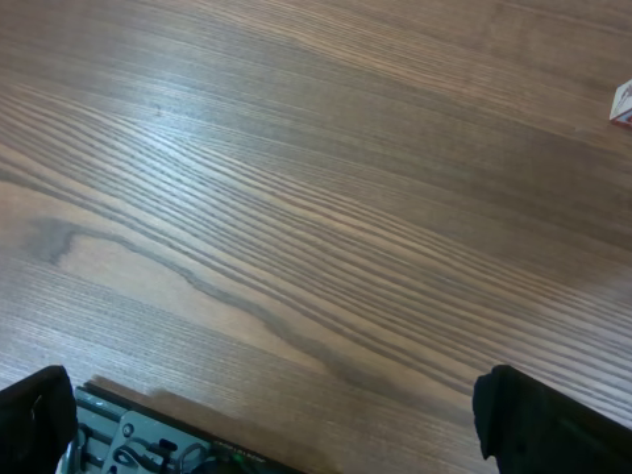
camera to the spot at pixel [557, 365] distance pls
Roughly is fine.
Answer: The camera is 0.37m from the spot at pixel [557, 365].
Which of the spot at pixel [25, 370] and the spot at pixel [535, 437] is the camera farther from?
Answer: The spot at pixel [25, 370] lies farther out.
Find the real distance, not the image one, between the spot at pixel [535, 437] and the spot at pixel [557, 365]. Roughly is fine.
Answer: It's about 0.34m.
